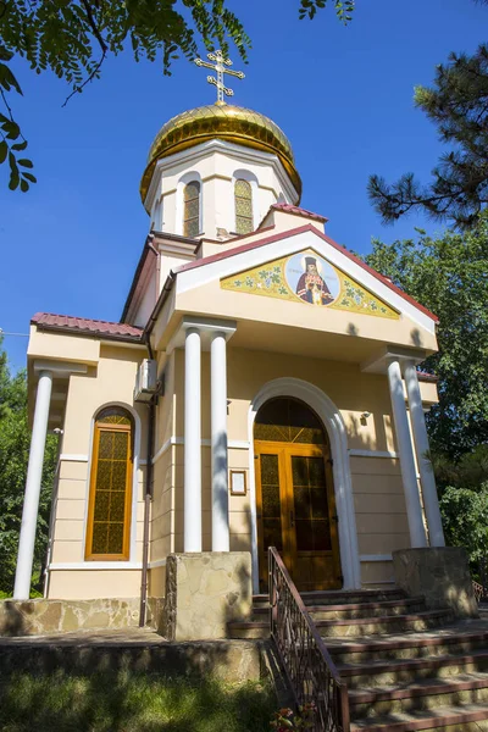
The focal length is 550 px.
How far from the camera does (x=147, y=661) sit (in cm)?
538

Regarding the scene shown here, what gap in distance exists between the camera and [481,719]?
181 inches

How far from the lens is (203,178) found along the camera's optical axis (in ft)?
44.2

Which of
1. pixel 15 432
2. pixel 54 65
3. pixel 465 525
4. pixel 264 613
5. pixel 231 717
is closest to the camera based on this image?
pixel 54 65

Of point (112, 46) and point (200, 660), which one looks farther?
point (200, 660)

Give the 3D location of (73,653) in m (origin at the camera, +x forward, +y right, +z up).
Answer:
(5.32, -1.64, -2.76)

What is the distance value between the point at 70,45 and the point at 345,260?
6.68 metres

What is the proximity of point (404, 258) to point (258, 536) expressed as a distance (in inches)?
607

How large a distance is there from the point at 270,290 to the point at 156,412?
9.52 ft

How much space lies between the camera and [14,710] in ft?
15.2

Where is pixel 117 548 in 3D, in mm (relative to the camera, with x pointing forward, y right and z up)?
(8859, -2019, -2916)

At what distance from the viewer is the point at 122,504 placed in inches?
360

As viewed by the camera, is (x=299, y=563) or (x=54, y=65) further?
(x=299, y=563)

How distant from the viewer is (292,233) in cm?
923

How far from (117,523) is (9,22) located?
7.48m

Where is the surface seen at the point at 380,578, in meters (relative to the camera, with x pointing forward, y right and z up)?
(9.01, 2.21, -3.46)

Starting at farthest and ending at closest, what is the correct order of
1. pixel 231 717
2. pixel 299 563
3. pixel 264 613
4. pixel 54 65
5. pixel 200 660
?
pixel 299 563, pixel 264 613, pixel 200 660, pixel 231 717, pixel 54 65

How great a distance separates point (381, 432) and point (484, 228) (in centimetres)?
1214

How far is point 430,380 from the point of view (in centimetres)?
1160

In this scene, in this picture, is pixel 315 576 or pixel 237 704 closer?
pixel 237 704

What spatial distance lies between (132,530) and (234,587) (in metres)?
2.94

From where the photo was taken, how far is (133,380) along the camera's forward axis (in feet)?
32.4

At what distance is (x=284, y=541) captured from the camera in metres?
8.87
